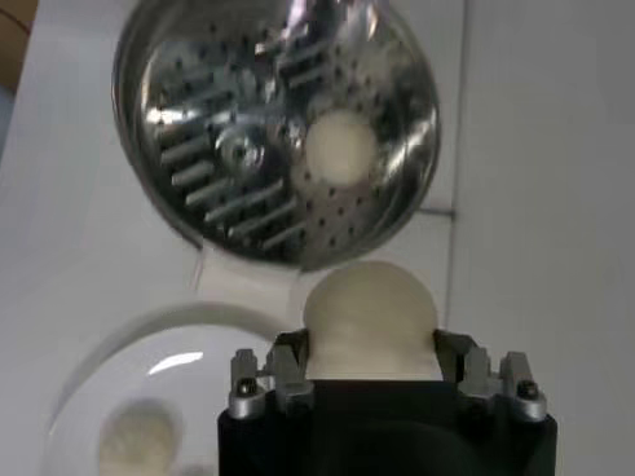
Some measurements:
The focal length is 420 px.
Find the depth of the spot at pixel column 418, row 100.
around 0.419m

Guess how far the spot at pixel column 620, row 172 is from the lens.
around 0.622m

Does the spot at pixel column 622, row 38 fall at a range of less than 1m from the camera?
yes

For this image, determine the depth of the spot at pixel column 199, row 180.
around 0.431m

